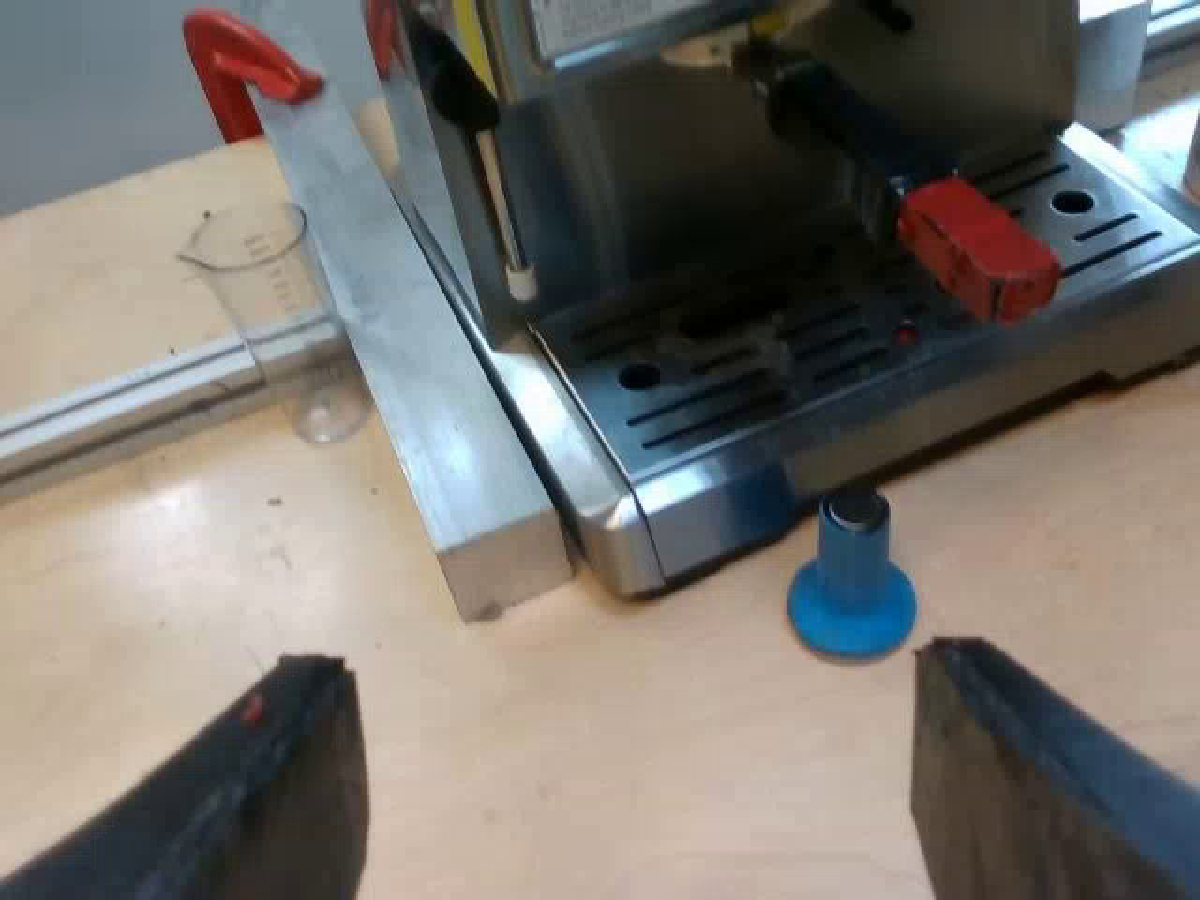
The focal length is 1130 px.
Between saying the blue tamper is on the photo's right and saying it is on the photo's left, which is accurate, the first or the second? the first
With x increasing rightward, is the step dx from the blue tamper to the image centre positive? no
